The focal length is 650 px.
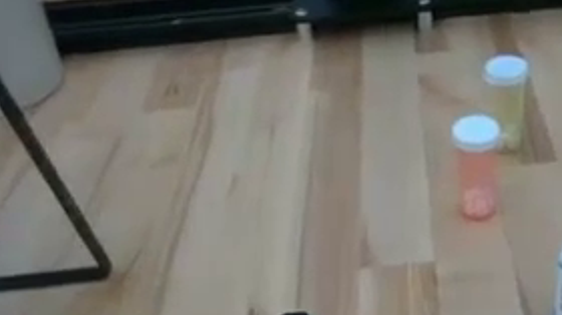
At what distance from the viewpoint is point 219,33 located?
2.069 feet

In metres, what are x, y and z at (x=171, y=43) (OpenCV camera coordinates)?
(-0.095, -0.102, 0.643)

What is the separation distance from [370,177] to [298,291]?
0.342 feet

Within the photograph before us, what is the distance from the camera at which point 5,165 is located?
0.533 meters

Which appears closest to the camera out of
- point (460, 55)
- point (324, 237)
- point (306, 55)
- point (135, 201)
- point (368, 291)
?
point (368, 291)

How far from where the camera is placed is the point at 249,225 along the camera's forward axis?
423mm

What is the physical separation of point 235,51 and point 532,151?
0.964 ft

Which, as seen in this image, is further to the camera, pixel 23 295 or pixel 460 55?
pixel 460 55

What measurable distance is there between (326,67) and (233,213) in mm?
183

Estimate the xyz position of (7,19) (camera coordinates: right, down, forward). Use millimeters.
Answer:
(-199, -101, 555)

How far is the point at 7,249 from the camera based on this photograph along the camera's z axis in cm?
45.2

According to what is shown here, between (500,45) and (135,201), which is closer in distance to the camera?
(135,201)

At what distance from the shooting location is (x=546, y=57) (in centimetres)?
51.3

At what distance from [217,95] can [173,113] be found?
0.124 ft

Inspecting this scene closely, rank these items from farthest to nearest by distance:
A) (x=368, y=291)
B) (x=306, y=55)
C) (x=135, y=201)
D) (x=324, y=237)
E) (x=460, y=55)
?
(x=306, y=55)
(x=460, y=55)
(x=135, y=201)
(x=324, y=237)
(x=368, y=291)

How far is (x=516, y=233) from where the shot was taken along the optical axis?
0.367 metres

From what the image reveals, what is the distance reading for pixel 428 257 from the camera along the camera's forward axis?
0.368 meters

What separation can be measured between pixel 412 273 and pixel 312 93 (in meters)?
0.212

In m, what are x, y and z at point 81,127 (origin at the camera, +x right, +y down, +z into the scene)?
(-0.151, -0.021, 0.555)

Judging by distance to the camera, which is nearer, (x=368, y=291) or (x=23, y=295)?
(x=368, y=291)

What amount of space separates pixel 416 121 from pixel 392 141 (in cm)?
2.8

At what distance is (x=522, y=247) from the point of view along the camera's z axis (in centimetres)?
35.7

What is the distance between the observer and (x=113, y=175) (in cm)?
49.5
